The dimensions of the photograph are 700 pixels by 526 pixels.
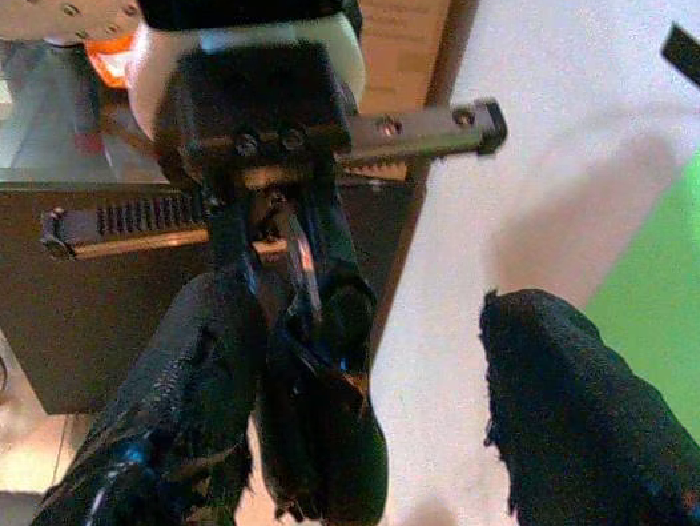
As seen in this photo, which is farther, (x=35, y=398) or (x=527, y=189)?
(x=35, y=398)

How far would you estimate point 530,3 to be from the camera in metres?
0.469

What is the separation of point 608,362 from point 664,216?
30.8 centimetres

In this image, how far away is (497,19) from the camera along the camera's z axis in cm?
52.6

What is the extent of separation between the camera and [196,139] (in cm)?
11.5

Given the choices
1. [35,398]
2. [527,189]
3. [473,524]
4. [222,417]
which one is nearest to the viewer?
[222,417]

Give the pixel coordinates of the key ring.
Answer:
(301, 252)

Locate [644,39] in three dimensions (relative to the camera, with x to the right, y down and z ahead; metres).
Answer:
(0.188, -0.143, 0.345)

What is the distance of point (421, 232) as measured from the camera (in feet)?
2.371

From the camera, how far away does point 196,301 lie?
82 mm

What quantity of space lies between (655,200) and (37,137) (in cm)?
71.5

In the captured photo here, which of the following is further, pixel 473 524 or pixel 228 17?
pixel 473 524

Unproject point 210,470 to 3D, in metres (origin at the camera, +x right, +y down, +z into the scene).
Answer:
(-0.017, 0.026, 0.066)

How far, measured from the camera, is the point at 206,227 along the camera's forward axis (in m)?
0.132

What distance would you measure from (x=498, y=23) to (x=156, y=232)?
485 millimetres

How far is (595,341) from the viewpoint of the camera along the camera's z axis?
0.082 meters

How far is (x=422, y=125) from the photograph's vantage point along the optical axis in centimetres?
14.2

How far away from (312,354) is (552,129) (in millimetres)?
401
